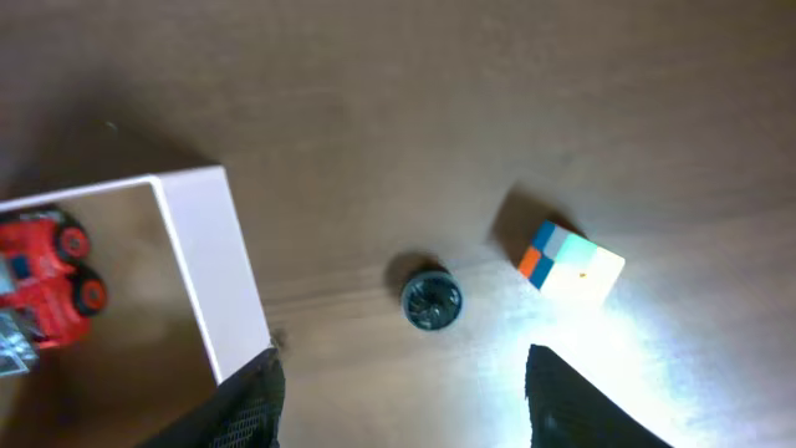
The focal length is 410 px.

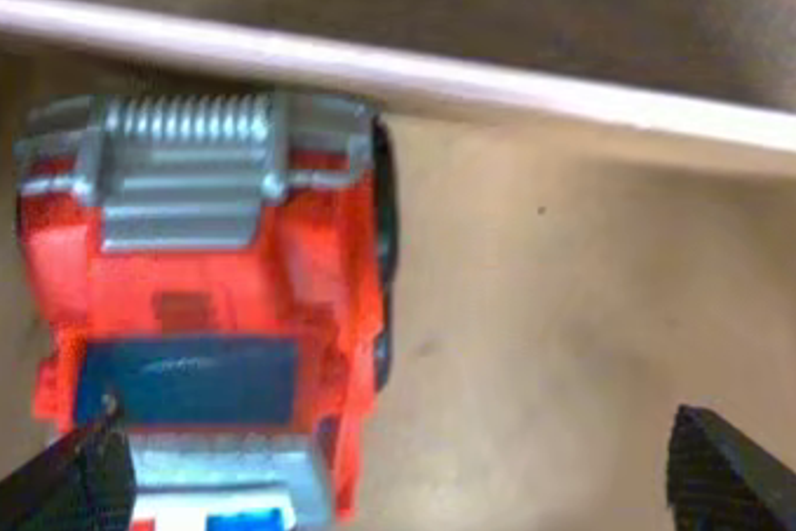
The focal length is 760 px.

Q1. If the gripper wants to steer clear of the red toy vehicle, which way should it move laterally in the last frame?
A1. right

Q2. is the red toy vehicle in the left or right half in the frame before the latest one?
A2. left

